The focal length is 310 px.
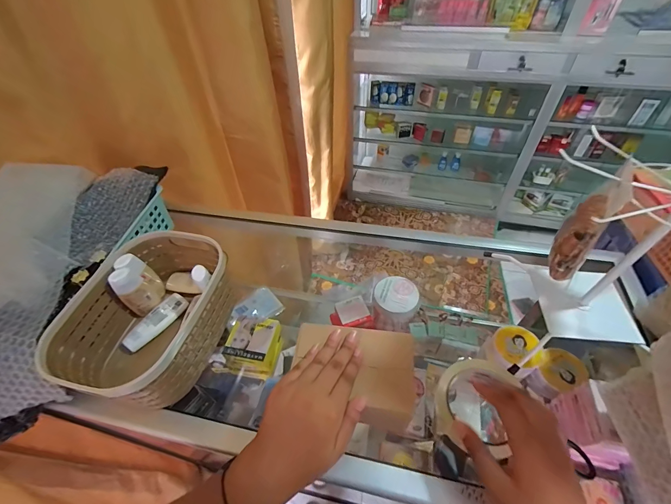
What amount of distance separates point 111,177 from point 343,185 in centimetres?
144.7

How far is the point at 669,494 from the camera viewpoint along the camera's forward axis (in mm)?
277

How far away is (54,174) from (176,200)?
265 millimetres

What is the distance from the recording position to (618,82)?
135.7 centimetres

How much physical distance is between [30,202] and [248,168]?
1.554ft

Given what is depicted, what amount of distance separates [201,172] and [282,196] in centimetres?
27.8

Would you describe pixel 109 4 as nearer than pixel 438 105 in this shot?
Yes

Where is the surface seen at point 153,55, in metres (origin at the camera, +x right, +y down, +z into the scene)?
(-0.334, -0.360, 0.565)

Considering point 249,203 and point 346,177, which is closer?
point 249,203

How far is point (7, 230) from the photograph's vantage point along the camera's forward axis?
46.5 centimetres

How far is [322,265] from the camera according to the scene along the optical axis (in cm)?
176.5

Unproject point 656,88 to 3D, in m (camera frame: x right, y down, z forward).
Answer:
(1.338, -0.681, 1.289)

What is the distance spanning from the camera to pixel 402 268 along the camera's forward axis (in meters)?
1.747

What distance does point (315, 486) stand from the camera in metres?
1.147

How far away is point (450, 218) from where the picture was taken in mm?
1860

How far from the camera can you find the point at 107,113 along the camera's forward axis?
552 millimetres

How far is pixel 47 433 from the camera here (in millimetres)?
628

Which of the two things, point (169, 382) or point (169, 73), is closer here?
point (169, 382)

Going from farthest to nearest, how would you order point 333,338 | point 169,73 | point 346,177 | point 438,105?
point 346,177
point 438,105
point 169,73
point 333,338

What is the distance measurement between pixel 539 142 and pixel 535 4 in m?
0.585

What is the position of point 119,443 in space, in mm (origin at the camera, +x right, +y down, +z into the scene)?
(-557, 494, 795)

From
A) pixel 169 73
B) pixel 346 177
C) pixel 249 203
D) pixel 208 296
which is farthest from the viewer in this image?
pixel 346 177

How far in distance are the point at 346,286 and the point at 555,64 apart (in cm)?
135.3
